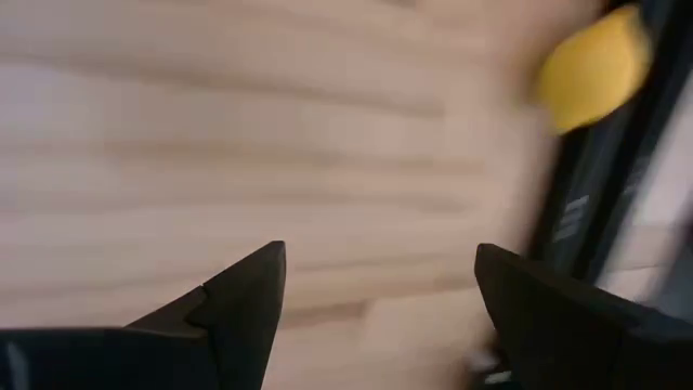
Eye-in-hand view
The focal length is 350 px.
What lateral offset separates the yellow lemon at (x=597, y=72) from the gripper's fingertips (millimetres)? Answer in JSON. Count right as positive.

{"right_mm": 119}

Distance the end effector must still advance to come level with the yellow lemon at (x=597, y=72) (millimetres)? Answer in JSON.

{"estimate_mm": 94}

In the wrist camera, up or down from the end effector centerline, how far is the yellow lemon at (x=597, y=72) (millimetres)? Answer in JSON. Use signs: + is up.

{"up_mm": 53}

